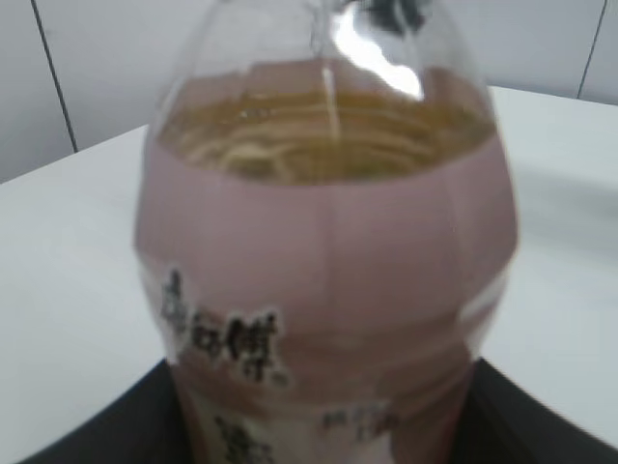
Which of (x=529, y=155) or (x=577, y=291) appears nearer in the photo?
(x=577, y=291)

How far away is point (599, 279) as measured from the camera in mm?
290

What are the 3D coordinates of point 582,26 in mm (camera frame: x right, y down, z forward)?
(317, -219, 555)

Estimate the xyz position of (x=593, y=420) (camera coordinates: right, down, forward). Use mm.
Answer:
(125, 90, 210)

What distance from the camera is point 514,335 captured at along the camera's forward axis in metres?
0.253

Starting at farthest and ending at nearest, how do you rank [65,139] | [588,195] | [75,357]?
[65,139], [588,195], [75,357]

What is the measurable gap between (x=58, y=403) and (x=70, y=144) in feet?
1.229

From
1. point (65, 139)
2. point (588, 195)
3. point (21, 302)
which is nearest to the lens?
point (21, 302)

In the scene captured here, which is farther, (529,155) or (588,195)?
(529,155)

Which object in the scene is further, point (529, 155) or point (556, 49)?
point (556, 49)

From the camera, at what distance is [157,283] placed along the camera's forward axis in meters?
0.281

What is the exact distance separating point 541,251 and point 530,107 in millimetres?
289

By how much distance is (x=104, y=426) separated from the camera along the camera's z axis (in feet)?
0.244

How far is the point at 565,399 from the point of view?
21.9 cm

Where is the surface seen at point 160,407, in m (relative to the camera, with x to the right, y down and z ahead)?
(-0.025, 0.033, 0.082)

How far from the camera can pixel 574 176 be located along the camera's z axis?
1.315ft

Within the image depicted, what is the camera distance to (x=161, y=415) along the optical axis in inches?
3.14

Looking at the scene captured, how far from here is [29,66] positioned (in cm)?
46.6

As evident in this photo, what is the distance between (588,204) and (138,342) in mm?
330

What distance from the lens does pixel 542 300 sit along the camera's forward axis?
0.904 ft

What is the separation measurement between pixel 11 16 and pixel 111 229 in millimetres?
250

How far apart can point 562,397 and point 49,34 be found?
0.519 metres

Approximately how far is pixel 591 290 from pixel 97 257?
0.309 metres
